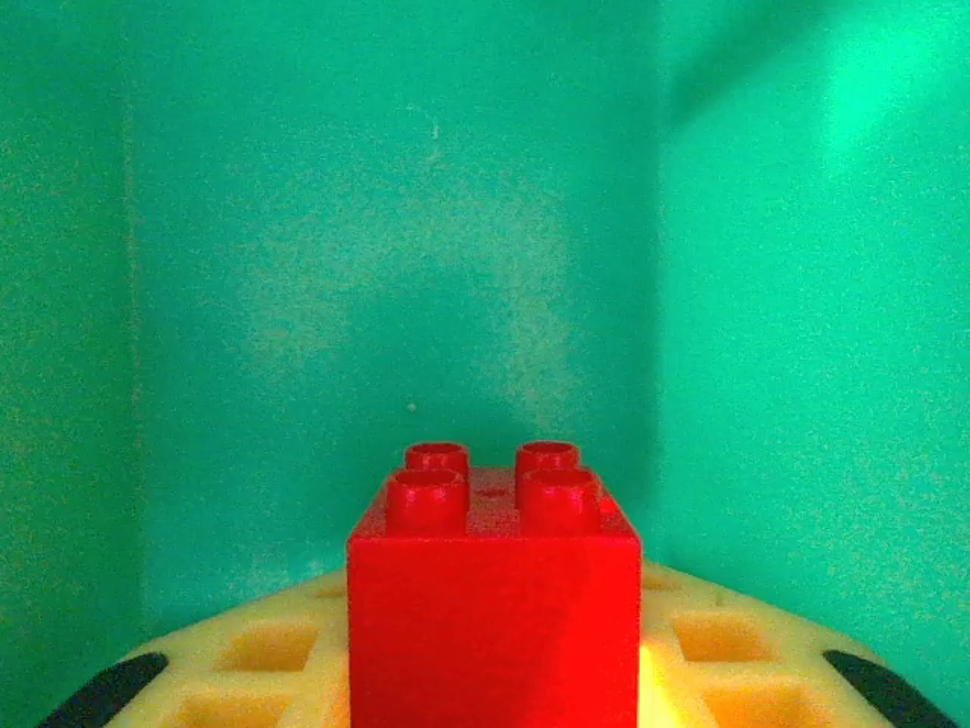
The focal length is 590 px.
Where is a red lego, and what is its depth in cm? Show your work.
Location: (496, 607)
Endpoints: (349, 585), (638, 585)
Size in pixels = 638 - 349 = 289 px
Real size ~ 2.9 cm
Depth = focal length * real size / size in pixels = 590 * 2.9 / 289 = 5.9 cm
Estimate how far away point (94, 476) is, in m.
0.091
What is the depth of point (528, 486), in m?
0.064
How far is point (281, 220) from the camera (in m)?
0.106
